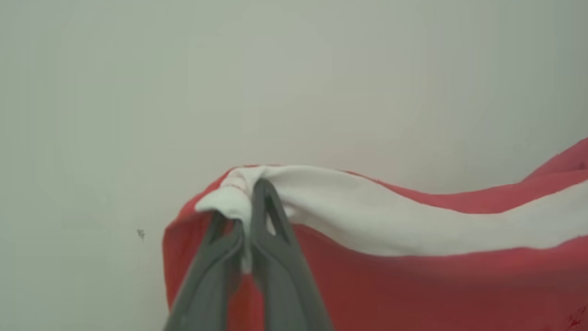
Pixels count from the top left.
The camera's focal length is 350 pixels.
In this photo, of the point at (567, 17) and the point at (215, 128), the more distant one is the point at (567, 17).
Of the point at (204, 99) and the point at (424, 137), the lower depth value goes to the point at (204, 99).
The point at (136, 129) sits 198 millimeters from the camera.
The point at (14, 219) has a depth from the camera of 168 millimeters.
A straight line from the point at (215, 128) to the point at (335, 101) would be 100 millimeters long.
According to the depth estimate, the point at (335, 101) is 273 millimeters from the camera.
